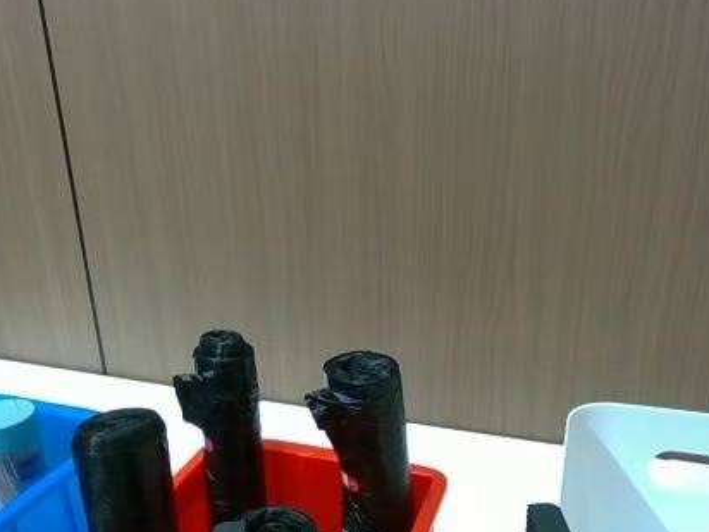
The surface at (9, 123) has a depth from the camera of 702 millimeters.
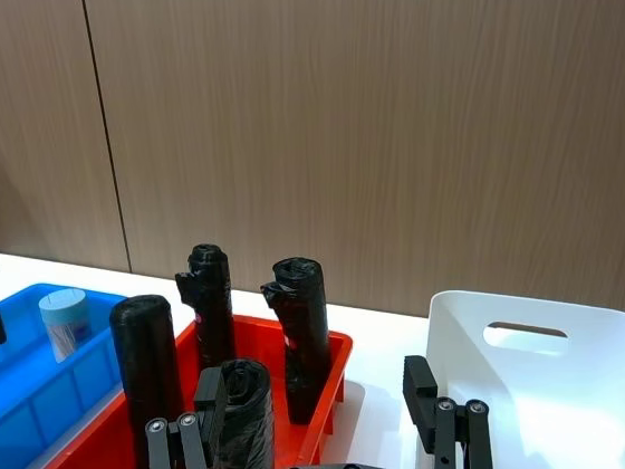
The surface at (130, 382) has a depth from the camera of 336 millimeters.
